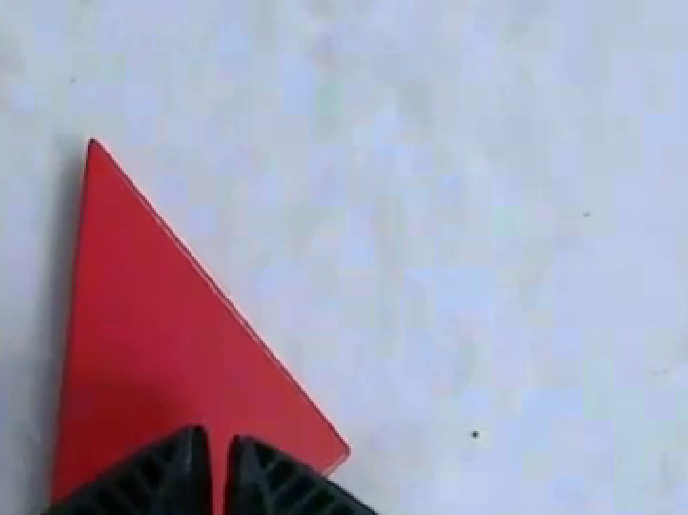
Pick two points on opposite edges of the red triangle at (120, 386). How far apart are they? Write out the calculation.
True size ~ 3.6 cm
Endpoints: (56, 439), (227, 299)
Size in pixels = sqrt((227 - 56)**2 + (439 - 299)**2) = 221 px
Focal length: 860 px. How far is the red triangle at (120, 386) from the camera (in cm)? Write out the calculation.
Depth = focal length * true size / size in pixels = 860 * 3.6 / 221 = 14.0 cm
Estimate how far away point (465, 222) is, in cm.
15.9
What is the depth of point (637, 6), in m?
0.167
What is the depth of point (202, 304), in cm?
14.3
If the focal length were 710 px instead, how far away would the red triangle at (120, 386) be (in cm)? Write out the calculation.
Depth = focal length * true size / size in pixels = 710 * 3.6 / 221 = 11.6 cm
